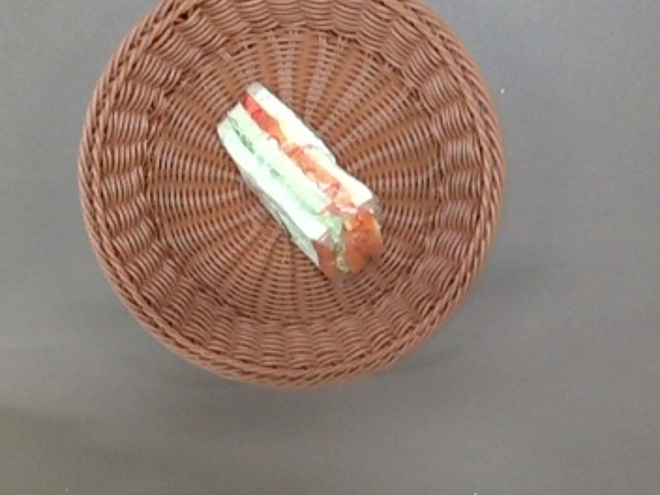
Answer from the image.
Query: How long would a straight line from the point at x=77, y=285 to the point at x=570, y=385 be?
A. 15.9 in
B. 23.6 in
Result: A
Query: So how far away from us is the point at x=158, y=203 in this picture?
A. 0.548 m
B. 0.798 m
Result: A
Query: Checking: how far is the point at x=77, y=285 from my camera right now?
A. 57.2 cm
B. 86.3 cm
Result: A
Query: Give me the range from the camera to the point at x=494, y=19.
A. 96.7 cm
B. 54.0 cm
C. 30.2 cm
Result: B
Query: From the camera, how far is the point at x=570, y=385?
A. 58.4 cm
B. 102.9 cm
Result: A
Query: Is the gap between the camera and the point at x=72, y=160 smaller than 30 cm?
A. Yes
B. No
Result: B
